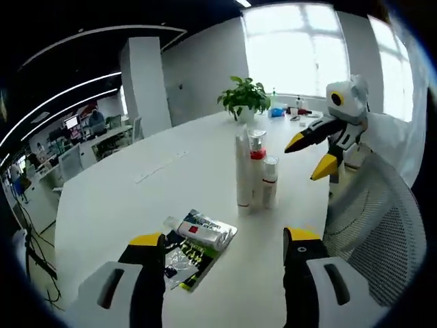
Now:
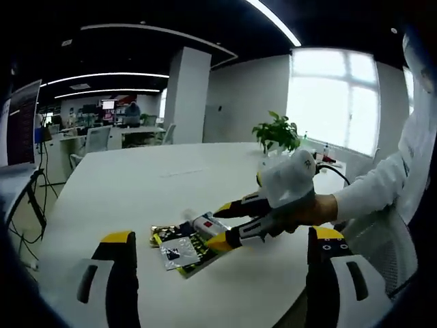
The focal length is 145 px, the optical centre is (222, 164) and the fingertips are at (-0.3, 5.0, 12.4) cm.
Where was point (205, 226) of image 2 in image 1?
[191, 233]
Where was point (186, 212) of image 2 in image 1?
[168, 221]
